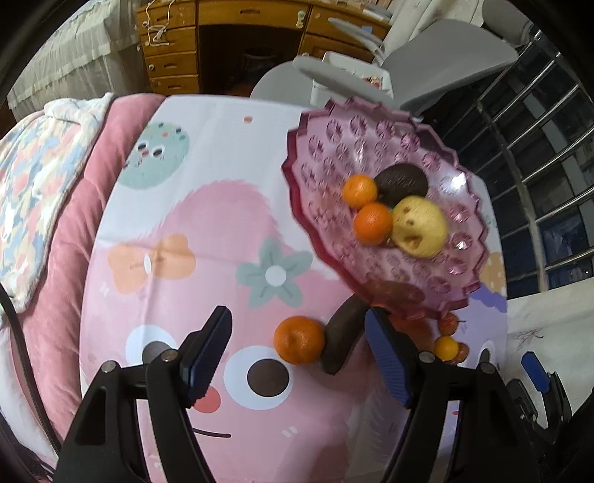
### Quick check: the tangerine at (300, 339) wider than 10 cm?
no

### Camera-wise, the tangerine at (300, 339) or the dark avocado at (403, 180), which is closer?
the tangerine

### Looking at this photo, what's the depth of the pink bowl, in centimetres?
25.4 cm

